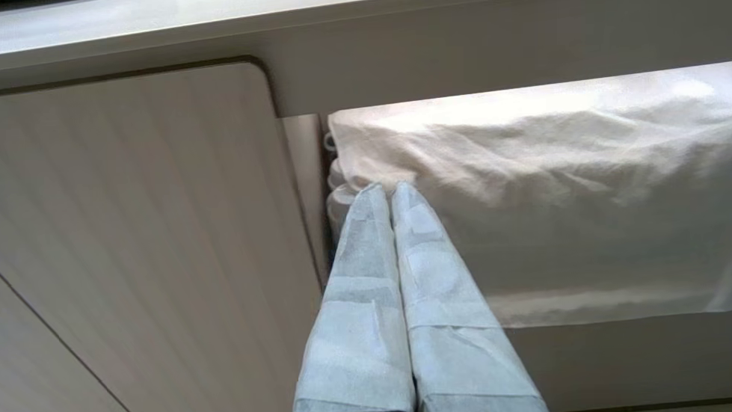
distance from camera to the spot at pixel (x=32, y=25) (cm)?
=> 48.1 centimetres
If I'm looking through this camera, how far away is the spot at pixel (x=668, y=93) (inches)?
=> 30.8 inches
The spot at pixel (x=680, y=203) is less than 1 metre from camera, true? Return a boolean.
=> true
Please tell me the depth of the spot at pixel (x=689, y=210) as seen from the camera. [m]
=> 0.738 metres
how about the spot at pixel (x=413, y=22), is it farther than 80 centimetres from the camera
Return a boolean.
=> false
